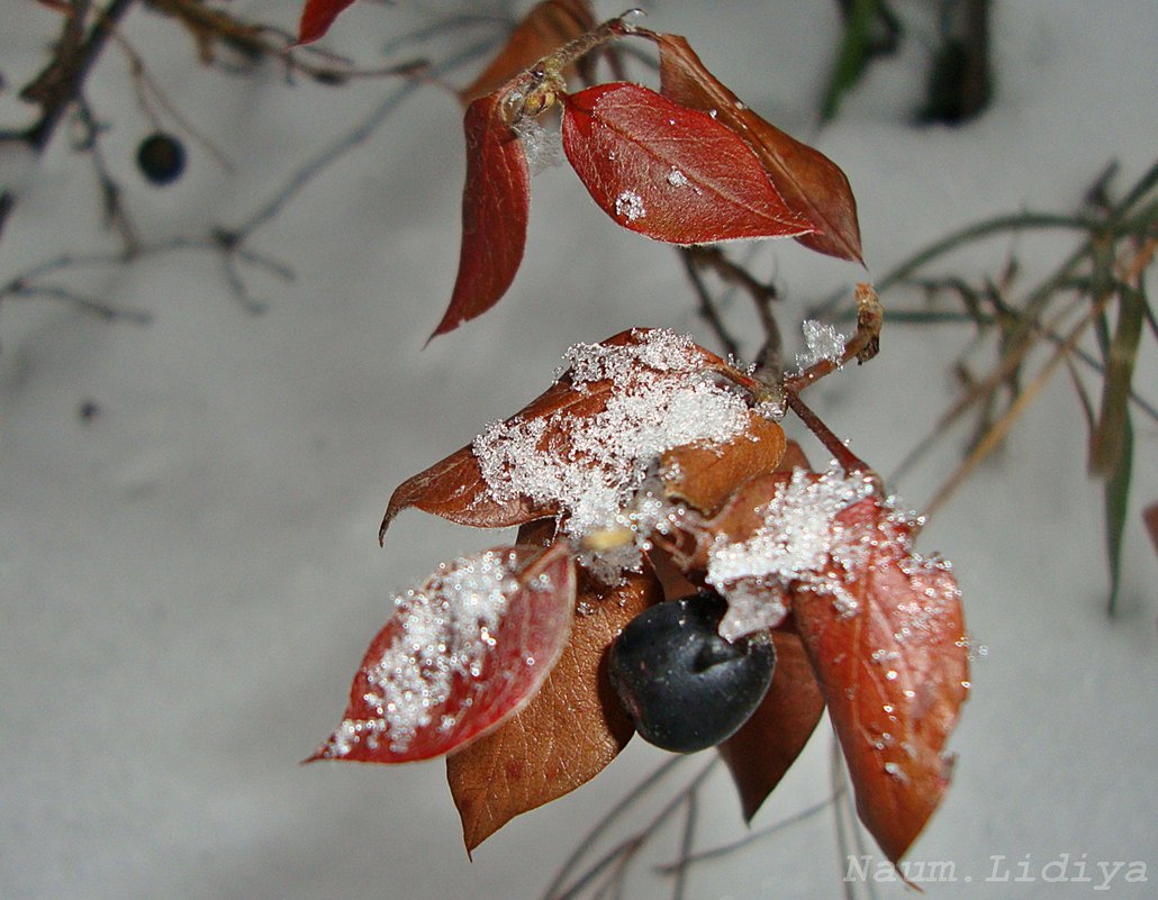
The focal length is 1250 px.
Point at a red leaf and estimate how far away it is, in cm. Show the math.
Location: (555, 429)
Edges: (379, 537), (691, 343)
Size in pixels = sqrt((691 - 379)^2 + (537 - 343)^2) = 367 px
Physical size: about 2.0 cm
Distance from the camera = focal length * physical size / size in pixels = 1250 * 2.0 / 367 = 6.8 cm
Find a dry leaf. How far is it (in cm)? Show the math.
Location: (553, 721)
Edges: (468, 852), (653, 576)
Size in pixels = sqrt((653 - 468)^2 + (852 - 576)^2) = 332 px
Physical size: about 1.8 cm
Distance from the camera = focal length * physical size / size in pixels = 1250 * 1.8 / 332 = 6.8 cm
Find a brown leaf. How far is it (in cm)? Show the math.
Location: (889, 670)
Edges: (872, 500), (903, 854)
Size in pixels = sqrt((903 - 872)^2 + (854 - 500)^2) = 355 px
Physical size: about 1.8 cm
Distance from the camera = focal length * physical size / size in pixels = 1250 * 1.8 / 355 = 6.3 cm
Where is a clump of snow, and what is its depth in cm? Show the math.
Location: (612, 433)
Edges: (494, 498), (708, 375)
Size in pixels = sqrt((708 - 494)^2 + (498 - 375)^2) = 247 px
Physical size: about 1.3 cm
Distance from the camera = focal length * physical size / size in pixels = 1250 * 1.3 / 247 = 6.6 cm
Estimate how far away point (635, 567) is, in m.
0.068
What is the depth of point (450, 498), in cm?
6.6
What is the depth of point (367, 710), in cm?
6.2
